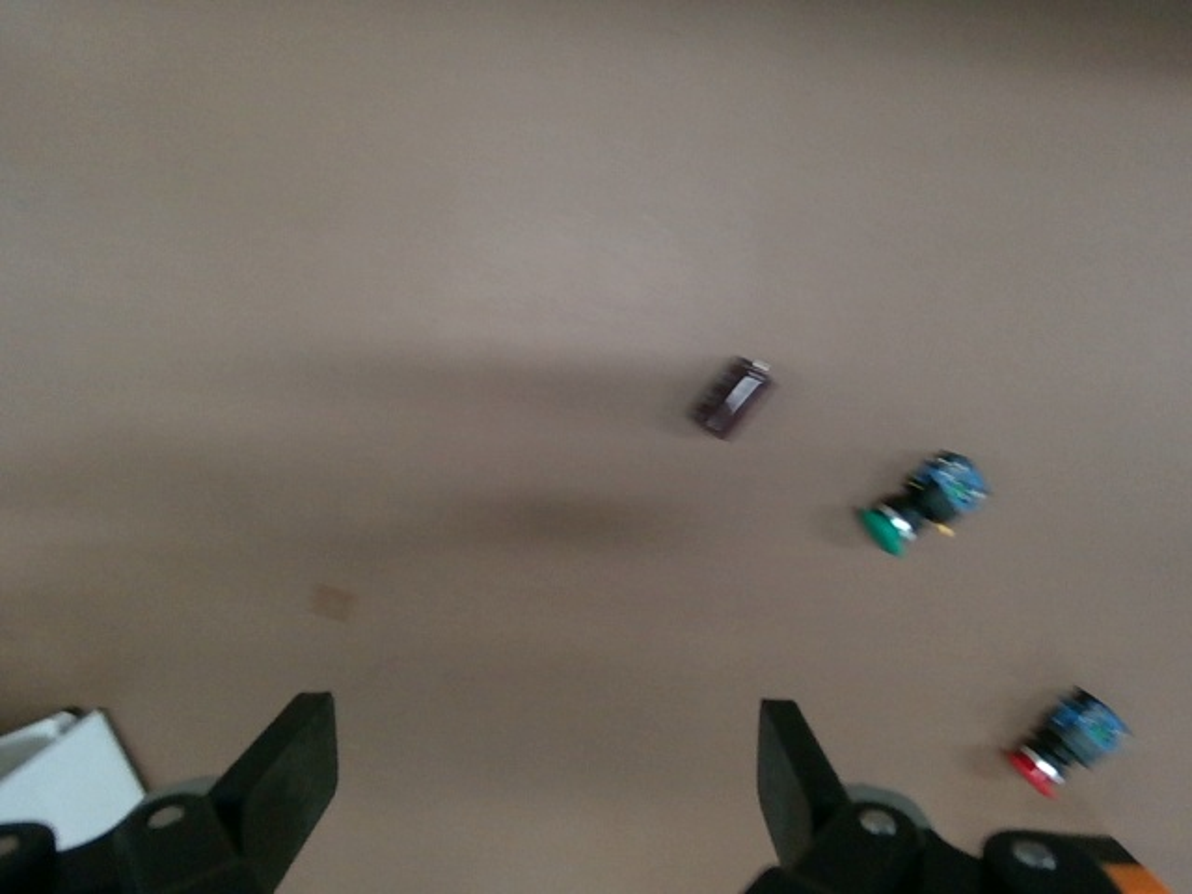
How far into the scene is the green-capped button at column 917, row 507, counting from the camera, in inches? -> Approx. 19.2 in
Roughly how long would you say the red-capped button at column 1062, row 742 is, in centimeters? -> Approx. 7.7 cm
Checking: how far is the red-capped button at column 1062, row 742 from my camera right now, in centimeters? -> Approx. 52.4 cm
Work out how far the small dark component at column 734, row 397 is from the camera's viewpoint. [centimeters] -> Approx. 47.2 cm
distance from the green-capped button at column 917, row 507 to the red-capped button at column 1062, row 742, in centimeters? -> Approx. 21.8 cm
